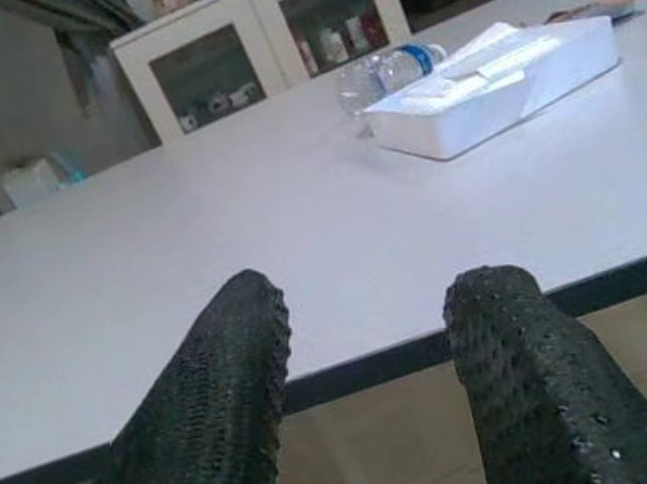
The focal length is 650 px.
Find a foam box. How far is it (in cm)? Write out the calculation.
Pixel: (496, 83)
Opposite edges: (381, 147), (603, 18)
Apparent span = √((603 − 381)² + (147 − 18)²) = 257 px
True span ≈ 17.3 cm
Depth = focal length × true span / apparent span = 650 × 17.3 / 257 = 43.8 cm
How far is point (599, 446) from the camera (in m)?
0.060
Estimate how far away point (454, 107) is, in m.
0.409
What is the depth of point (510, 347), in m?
0.077
